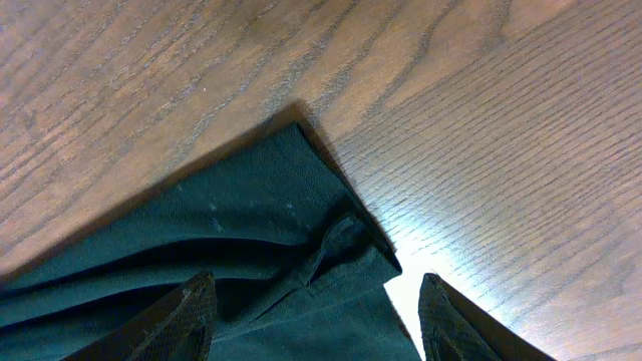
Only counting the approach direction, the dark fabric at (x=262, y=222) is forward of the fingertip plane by 10 centimeters.
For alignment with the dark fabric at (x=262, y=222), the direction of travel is left.
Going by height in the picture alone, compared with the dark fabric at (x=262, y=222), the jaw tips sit lower.
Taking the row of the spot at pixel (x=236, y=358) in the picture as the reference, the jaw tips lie above it.
